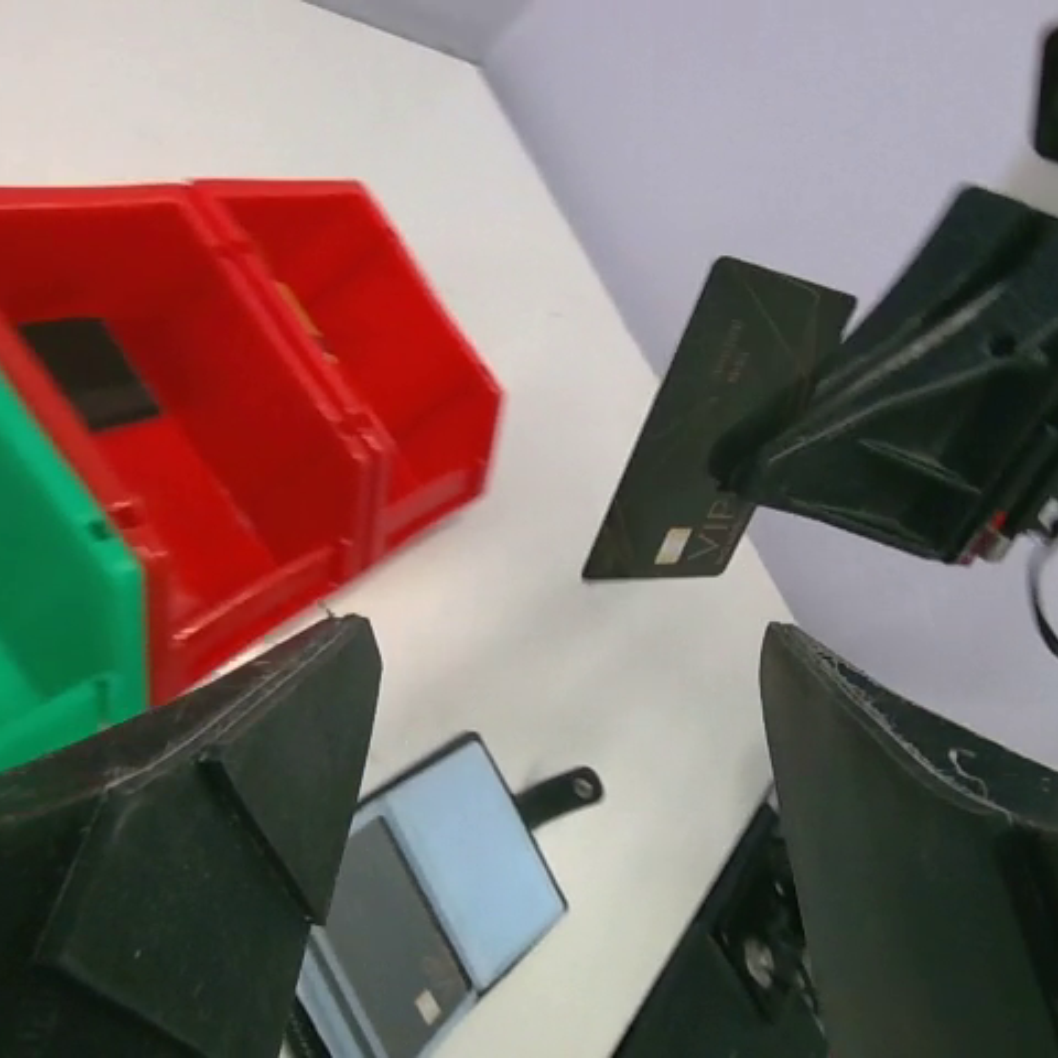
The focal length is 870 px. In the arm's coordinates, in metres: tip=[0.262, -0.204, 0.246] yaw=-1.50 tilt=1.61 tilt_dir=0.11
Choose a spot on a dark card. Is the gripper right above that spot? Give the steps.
Dark card: at (89, 371)
Spot straight below the gripper: (28, 919)
Gap right in the image ≈ -0.069 m, after correcting for the viewing angle (in raw pixels, the point is right of the landing spot)
Gap up in the image ≈ 0.204 m
Image right, in the arm's axes = (cos(yaw), sin(yaw)) = (cos(-1.50), sin(-1.50)) = (0.071, -0.997)
Image up, in the arm's axes = (-sin(yaw), cos(yaw)) = (0.997, 0.071)
Move = gap right × image right + gap up × image up = -0.069 × (0.071, -0.997) + 0.204 × (0.997, 0.071) = (0.198, 0.083) m
New position = tip + move = (0.262, -0.204) + (0.198, 0.083) = (0.460, -0.121) m
Distance to move = √(0.198² + 0.083²) = 0.215 m
Lined up (within 0.02 m)? 0.215 ≥ 0.02, so no
